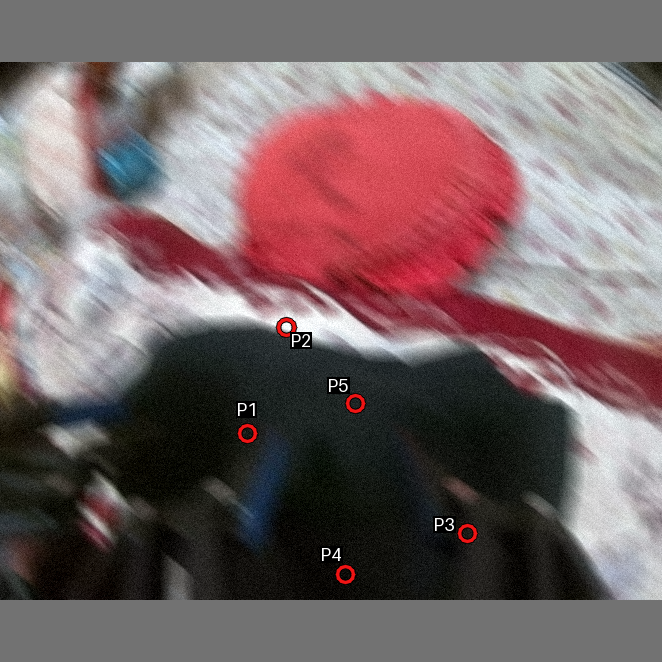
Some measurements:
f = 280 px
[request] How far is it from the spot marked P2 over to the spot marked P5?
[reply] 5.5 inches
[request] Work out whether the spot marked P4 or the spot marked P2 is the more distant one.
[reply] the spot marked P2
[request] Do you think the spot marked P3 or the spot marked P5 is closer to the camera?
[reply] the spot marked P3
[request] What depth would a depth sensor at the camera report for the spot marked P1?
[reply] 5.9 inches
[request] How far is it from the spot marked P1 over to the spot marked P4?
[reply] 3.8 inches
